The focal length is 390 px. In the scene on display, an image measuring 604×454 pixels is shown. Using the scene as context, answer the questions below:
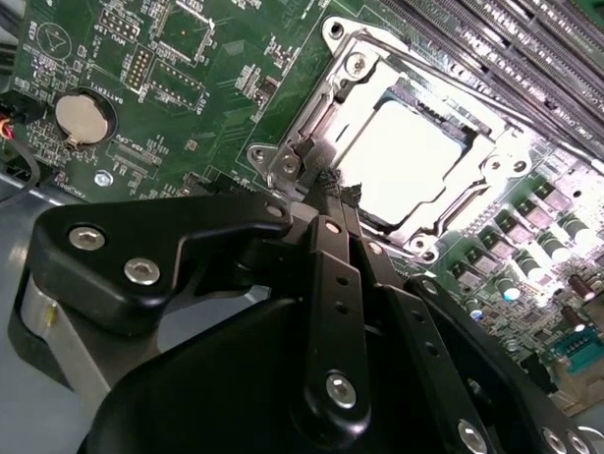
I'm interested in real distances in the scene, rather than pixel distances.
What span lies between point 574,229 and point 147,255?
17.9 centimetres

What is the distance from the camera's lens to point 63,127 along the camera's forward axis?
15.1cm

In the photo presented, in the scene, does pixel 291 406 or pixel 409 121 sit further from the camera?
pixel 409 121

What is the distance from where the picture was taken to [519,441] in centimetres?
7.8

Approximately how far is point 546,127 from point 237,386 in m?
0.153

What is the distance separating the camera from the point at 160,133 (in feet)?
0.519

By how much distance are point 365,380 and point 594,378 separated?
0.676 feet

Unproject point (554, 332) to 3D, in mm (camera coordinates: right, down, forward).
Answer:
(140, 58, 214)

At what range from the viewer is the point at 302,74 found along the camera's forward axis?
145mm

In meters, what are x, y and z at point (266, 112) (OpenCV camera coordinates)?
(-0.014, -0.045, 0.153)

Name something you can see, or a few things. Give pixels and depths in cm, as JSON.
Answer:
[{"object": "thin metal lever", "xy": [319, 122], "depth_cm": 14.8}, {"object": "round coin battery", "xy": [82, 117], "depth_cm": 14.9}, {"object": "cpu cover", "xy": [497, 150], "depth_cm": 15.6}]

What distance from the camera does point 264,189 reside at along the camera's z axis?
0.561 feet

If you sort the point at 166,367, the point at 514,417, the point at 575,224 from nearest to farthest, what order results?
the point at 166,367, the point at 514,417, the point at 575,224

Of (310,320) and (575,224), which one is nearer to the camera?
(310,320)

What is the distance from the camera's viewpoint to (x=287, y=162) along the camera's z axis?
15.8 centimetres

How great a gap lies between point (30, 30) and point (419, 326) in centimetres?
16.4

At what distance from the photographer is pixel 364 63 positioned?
0.137 m

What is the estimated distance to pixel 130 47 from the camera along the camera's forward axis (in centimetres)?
14.1
